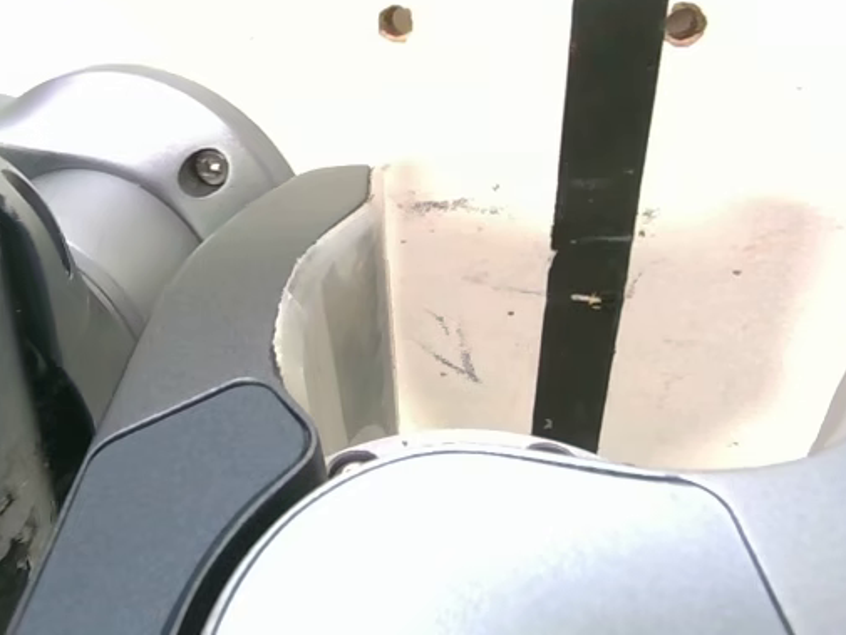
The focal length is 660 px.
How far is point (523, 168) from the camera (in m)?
0.164
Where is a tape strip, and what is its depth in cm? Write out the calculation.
Position in the image: (597, 216)
Endpoints: (555, 203), (637, 216)
Apparent size = √((637 − 555)² + (216 − 203)²) = 83 px
Real size ≈ 2.0 cm
Distance = focal length × real size ÷ apparent size = 660 × 2.0 ÷ 83 = 15.9 cm
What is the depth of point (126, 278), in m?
0.142
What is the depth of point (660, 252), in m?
0.165
